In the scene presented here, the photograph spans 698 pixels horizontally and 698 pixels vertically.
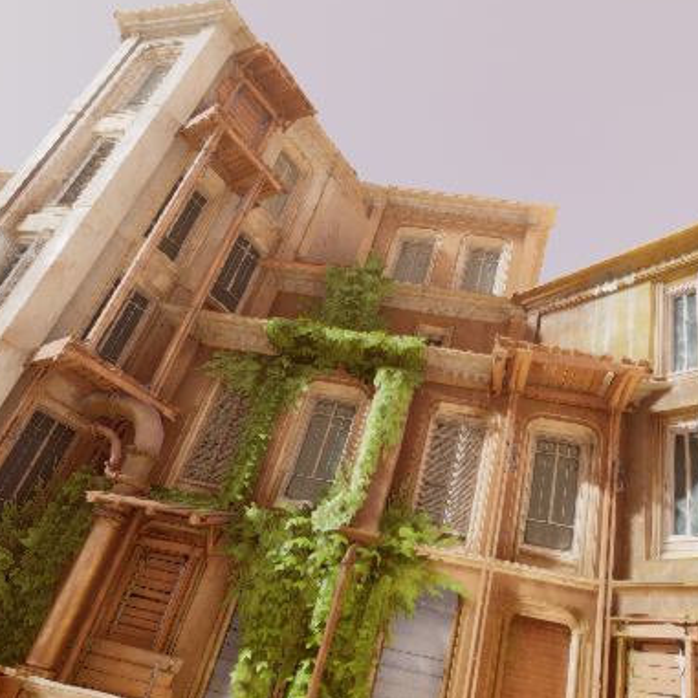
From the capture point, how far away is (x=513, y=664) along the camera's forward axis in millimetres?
10038

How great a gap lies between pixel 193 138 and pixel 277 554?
450 inches

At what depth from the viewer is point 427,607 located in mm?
10595

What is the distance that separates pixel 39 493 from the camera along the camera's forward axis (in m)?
12.4

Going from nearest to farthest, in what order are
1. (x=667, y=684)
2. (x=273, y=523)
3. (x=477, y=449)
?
(x=667, y=684), (x=273, y=523), (x=477, y=449)

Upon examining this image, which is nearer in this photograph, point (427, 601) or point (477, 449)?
point (427, 601)

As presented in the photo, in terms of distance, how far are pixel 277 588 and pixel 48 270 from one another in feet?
27.5

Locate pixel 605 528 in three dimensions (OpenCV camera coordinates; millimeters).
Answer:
(5021, 3509, 10623)

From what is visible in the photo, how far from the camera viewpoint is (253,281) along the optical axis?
18663 millimetres

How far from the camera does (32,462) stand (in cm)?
1301

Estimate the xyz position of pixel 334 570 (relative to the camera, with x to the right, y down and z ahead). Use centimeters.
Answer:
(-24, 424, 1083)

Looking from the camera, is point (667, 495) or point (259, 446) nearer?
point (667, 495)

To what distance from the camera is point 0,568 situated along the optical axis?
37.0 feet

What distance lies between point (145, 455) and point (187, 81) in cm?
1087

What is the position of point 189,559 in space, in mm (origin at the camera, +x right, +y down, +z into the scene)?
(-3107, 4233, 11669)

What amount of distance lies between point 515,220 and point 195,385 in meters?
11.5

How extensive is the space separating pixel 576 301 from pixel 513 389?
4267 millimetres

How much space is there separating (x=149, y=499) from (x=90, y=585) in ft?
5.90

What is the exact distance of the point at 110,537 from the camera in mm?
11363

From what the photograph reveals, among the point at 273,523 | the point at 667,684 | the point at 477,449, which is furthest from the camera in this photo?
the point at 477,449

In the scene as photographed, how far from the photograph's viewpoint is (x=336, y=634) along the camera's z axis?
33.1 ft

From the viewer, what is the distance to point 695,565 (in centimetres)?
942

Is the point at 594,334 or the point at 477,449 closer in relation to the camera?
the point at 477,449
